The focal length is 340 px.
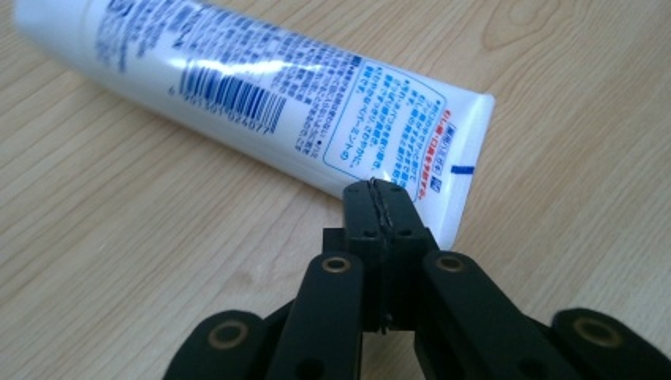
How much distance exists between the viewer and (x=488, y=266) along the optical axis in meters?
0.115

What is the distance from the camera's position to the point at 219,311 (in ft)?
0.361

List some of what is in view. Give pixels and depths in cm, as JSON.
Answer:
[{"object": "toothpaste tube", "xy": [261, 102], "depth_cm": 10.5}]

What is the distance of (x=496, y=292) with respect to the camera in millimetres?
62

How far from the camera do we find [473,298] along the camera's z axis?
2.40 inches

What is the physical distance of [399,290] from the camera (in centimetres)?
7.8

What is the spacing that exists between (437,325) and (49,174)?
0.463 feet

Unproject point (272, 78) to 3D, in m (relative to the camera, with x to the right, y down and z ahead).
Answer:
(-0.019, -0.034, 0.104)

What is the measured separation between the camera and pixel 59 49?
0.371ft

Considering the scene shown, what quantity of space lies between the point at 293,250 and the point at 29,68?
13.4cm

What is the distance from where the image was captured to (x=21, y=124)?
0.132 metres

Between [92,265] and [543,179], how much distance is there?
16.1 cm

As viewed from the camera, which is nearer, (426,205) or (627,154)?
(426,205)

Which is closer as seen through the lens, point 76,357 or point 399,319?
point 399,319

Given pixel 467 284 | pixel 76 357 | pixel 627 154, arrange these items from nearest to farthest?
1. pixel 467 284
2. pixel 76 357
3. pixel 627 154

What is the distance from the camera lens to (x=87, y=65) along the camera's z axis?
11.3cm

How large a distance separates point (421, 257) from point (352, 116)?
5.0 centimetres

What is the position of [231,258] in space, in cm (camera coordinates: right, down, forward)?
(-3.5, 2.3, 11.6)
